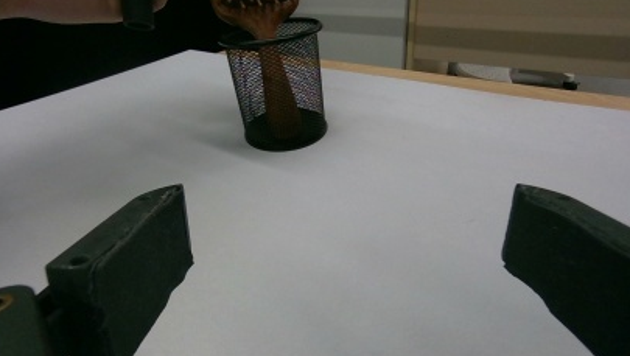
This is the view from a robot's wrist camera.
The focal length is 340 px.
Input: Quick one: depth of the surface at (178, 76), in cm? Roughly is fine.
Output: approximately 53 cm
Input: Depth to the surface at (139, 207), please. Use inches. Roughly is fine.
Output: approximately 3 in
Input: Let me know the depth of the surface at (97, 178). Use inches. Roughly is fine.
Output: approximately 12 in
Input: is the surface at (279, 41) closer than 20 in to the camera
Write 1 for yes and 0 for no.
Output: 1
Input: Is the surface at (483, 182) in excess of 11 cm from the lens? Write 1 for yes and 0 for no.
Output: 1
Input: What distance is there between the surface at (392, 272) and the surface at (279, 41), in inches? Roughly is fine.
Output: approximately 7 in
